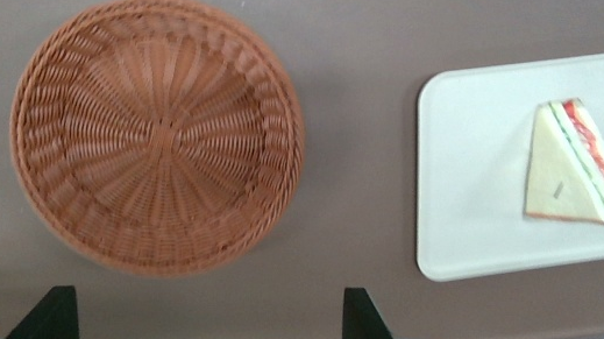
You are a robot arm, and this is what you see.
Q1. Can the hand, opened 13 centimeters, get around the round reddish-brown basket seen at 157,125?
A1. nope

Q2. In this picture, how far from the camera is the round reddish-brown basket seen at 157,125?
A2. It's about 48.9 centimeters away.

